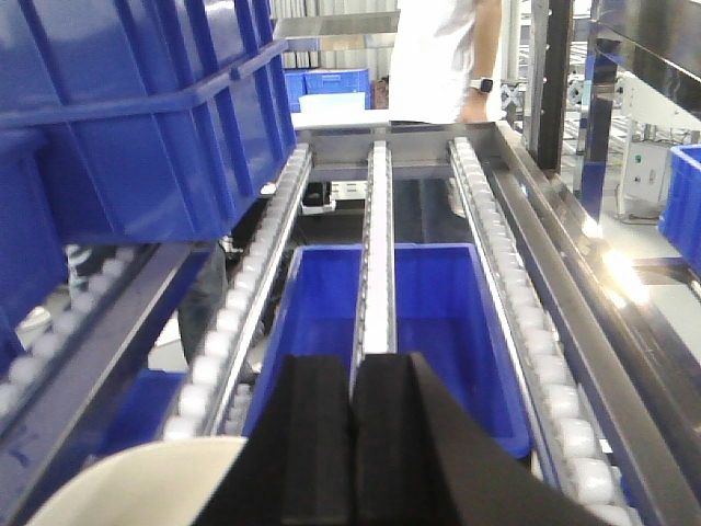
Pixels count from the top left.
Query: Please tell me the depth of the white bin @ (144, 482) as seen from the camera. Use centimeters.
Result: Depth: 26.9 centimeters.
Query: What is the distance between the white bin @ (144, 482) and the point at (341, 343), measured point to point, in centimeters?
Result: Roughly 77.6 centimeters.
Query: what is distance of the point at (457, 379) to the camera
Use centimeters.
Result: 93.4 centimeters, roughly.
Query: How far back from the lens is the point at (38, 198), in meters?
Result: It's roughly 0.582 meters from the lens.
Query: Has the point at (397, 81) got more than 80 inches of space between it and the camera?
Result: no
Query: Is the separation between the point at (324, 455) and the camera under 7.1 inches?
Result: yes
